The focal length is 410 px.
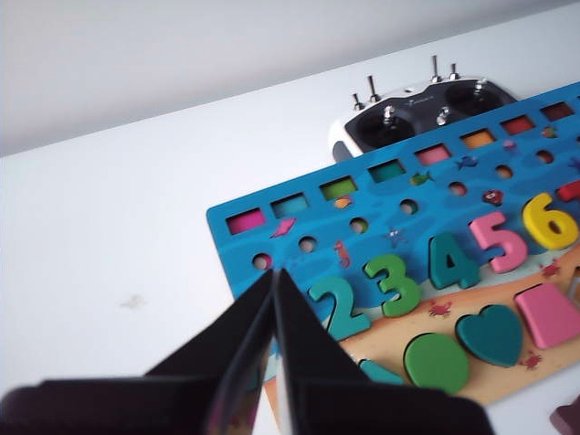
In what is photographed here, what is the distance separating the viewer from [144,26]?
0.50 meters

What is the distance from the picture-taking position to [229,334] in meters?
0.08

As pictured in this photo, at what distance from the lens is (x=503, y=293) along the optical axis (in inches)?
11.55

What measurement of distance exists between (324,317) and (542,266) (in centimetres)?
16.8

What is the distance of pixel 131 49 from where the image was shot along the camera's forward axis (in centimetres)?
51.3

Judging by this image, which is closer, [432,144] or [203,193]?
[432,144]

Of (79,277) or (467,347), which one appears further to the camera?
(79,277)

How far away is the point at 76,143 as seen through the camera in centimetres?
53.3

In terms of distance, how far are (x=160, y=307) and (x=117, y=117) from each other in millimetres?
321

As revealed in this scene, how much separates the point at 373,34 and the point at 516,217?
391 mm

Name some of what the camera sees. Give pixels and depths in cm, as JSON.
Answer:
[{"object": "radio controller", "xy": [423, 113], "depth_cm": 40.2}]

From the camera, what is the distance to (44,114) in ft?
1.75

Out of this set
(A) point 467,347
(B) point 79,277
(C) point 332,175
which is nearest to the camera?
(A) point 467,347

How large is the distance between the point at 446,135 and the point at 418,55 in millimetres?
248

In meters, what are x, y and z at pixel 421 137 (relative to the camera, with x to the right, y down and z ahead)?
(0.113, -0.069, 0.355)

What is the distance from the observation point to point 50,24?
1.527ft

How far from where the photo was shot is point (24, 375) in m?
0.33

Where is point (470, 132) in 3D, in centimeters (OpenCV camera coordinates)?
(15.7, -7.4, 35.9)
